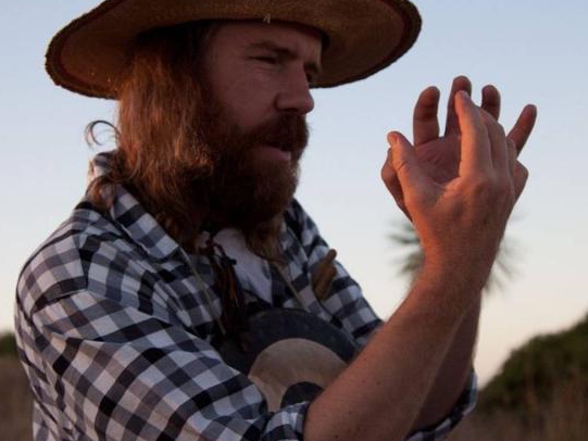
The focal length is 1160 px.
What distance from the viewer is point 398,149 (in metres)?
2.08

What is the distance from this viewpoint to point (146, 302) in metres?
2.31

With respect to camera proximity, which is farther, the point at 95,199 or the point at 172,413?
the point at 95,199

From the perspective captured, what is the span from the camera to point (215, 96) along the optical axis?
2848 millimetres

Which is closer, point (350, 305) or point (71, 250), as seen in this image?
point (71, 250)

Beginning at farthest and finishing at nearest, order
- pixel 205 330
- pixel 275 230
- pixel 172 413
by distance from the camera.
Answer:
pixel 275 230 > pixel 205 330 > pixel 172 413

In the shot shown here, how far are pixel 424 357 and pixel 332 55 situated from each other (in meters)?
1.54

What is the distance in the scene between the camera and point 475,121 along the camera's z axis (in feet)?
6.51

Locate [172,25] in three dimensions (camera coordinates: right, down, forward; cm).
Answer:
(-31, -50, 300)

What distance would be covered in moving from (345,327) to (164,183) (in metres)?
0.65

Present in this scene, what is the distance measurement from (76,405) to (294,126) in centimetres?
88

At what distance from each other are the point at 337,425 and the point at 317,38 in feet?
4.22

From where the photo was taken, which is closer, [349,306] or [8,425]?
[349,306]

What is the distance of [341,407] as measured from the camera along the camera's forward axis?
198cm

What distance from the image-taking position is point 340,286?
3062 mm

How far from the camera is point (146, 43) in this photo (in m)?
3.05

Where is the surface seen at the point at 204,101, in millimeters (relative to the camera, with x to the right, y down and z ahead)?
(-220, -294, 2870)

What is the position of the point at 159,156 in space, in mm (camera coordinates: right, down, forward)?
(-322, -152, 2783)

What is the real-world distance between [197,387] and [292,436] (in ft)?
0.76

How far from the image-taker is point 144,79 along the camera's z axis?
3.01m

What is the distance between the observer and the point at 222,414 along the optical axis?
2.11 metres

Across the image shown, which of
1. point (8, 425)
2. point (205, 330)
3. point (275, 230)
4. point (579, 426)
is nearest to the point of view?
point (205, 330)

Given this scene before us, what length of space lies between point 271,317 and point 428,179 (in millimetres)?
723
